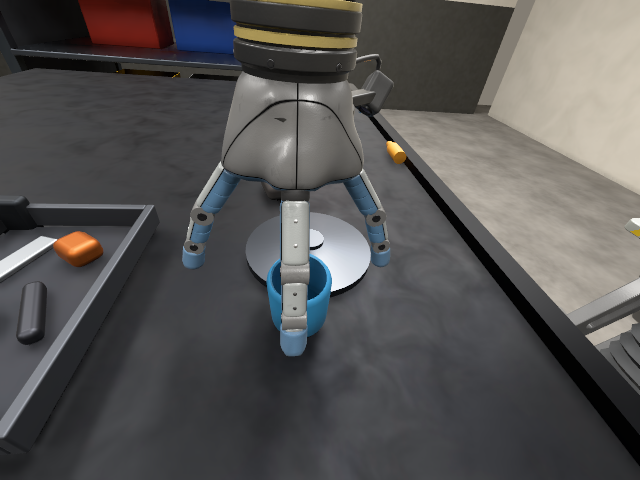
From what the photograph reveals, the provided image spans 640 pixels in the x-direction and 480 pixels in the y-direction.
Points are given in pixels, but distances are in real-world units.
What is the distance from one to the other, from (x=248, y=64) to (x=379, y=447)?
0.847 ft

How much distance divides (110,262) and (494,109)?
5.606 m

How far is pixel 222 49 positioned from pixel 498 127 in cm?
404.8

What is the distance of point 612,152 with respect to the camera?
115.29 inches

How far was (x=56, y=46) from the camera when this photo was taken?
145.2 cm

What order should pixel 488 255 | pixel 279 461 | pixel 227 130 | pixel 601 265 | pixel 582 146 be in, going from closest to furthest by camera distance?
1. pixel 227 130
2. pixel 279 461
3. pixel 488 255
4. pixel 601 265
5. pixel 582 146

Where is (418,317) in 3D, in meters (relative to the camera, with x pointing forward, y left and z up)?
(0.309, -0.106, -0.083)

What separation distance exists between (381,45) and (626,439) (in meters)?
4.716

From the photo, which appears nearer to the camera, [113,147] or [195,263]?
[195,263]

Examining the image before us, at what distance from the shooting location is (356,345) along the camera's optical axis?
277 mm

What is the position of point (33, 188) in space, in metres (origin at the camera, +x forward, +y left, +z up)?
(0.445, 0.443, 0.080)

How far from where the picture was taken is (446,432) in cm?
22.5

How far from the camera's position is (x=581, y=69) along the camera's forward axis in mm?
3229

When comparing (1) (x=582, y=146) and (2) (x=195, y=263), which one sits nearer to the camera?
(2) (x=195, y=263)

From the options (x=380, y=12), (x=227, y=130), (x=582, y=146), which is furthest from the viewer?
(x=380, y=12)

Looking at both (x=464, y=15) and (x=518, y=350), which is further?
(x=464, y=15)

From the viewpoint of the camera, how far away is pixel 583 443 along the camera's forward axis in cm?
22.6

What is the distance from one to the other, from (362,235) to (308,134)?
0.910 ft

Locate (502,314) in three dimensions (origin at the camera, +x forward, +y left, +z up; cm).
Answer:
(32.2, -20.4, -8.3)

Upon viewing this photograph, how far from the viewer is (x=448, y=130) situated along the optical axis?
3858 mm

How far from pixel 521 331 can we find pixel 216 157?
573 millimetres

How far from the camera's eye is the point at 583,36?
3.207m

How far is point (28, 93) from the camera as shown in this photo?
2.696 feet
